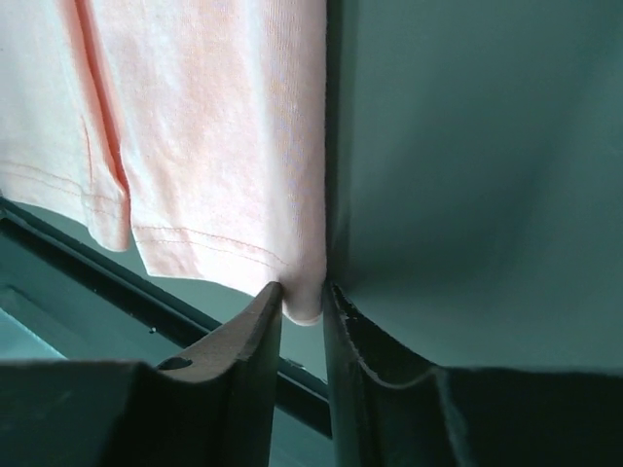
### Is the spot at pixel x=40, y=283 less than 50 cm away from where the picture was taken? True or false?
True

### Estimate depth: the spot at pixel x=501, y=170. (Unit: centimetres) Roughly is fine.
10

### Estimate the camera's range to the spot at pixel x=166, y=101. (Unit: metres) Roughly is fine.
0.14

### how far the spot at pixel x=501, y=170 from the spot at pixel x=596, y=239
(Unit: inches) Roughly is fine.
1

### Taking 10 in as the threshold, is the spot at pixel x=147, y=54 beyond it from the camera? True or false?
False

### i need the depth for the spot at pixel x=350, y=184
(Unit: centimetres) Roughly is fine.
13

